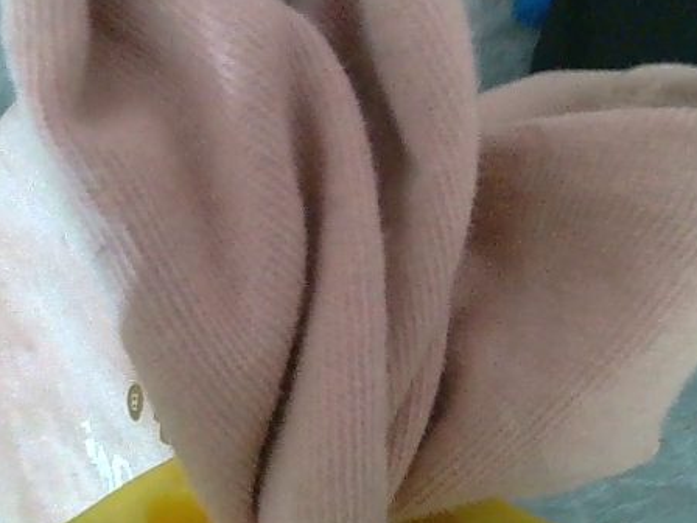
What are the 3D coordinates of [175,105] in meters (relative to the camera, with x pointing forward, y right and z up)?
(0.058, -0.017, 0.015)

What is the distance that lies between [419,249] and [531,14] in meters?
0.185

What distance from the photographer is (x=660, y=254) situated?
0.066 metres

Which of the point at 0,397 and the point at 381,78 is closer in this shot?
the point at 381,78

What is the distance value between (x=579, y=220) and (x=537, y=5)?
16.6 cm

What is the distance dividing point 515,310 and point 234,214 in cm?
3.5

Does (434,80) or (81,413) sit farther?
(81,413)

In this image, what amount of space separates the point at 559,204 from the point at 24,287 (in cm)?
20.5

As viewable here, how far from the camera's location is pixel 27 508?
226 mm

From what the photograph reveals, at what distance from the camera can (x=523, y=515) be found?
0.071 m

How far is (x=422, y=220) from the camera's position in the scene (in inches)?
2.41

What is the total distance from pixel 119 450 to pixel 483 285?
179 millimetres

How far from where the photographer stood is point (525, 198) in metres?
0.073

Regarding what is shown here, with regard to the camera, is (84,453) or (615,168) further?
(84,453)

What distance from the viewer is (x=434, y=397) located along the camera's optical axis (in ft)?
0.227

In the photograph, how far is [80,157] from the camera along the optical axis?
5.3 centimetres

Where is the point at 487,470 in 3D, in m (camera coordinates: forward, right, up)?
(0.067, 0.015, -0.022)

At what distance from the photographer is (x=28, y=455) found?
224mm

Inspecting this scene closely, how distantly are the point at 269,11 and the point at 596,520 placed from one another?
0.231 m

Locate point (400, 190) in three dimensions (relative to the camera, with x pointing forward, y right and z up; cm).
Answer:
(6.2, 0.5, 0.7)

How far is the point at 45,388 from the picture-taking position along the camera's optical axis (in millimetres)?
218
